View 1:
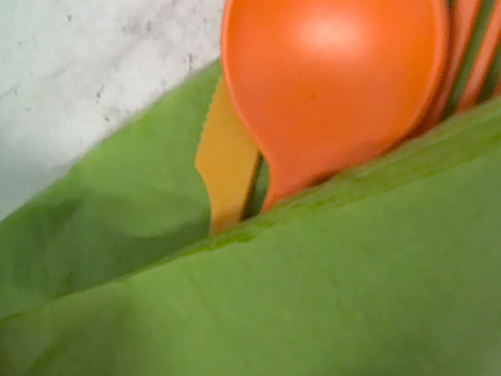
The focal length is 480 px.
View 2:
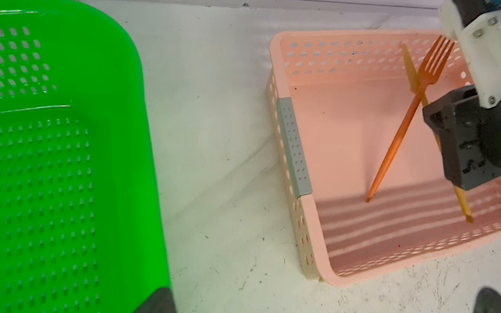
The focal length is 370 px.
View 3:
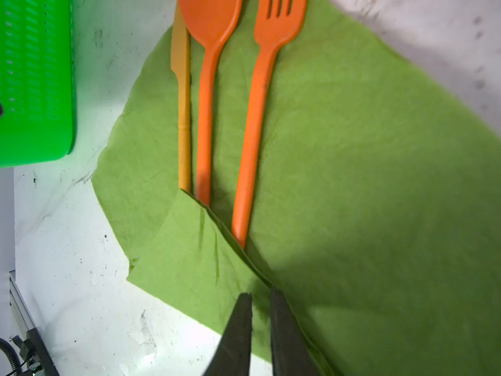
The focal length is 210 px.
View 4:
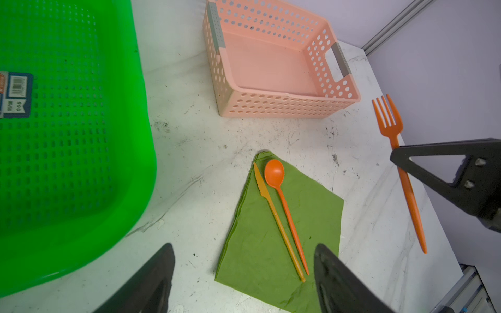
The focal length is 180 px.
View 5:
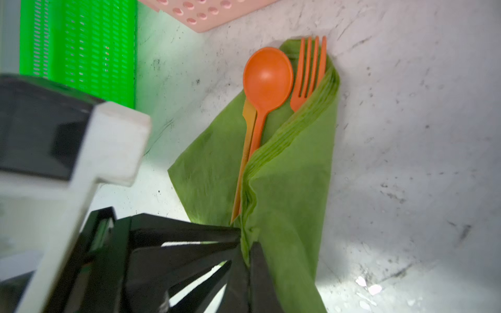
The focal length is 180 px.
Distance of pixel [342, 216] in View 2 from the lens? Its depth is about 370 millimetres.
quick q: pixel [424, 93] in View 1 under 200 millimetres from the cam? Yes.
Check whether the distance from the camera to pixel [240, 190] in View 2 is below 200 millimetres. No.
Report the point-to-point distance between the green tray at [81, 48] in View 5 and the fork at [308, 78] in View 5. Somewhere around 264 millimetres.
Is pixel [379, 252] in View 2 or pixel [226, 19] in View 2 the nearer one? Pixel [379, 252] in View 2 is closer.
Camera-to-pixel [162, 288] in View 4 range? That's 82 millimetres.
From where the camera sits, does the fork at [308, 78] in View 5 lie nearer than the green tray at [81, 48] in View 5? Yes.
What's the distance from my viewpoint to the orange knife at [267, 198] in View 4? Roughly 284 millimetres.
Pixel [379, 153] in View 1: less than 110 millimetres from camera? Yes.
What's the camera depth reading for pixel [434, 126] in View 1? Somewhere near 81 millimetres.
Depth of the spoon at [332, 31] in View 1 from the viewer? Approximately 89 millimetres.
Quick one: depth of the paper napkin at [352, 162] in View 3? That's 74 millimetres.
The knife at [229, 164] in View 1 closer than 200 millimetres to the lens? Yes.
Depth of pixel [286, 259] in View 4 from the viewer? Somewhere near 269 millimetres.
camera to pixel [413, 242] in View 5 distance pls 102 millimetres.
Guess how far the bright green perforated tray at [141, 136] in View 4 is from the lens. It's about 147 millimetres away.
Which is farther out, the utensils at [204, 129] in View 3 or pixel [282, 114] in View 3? The utensils at [204, 129] in View 3 is the more distant one.
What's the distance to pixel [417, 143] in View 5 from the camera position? Pixel [417, 143] in View 5 sits about 103 millimetres away.
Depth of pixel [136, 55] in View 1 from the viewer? About 125 millimetres from the camera.
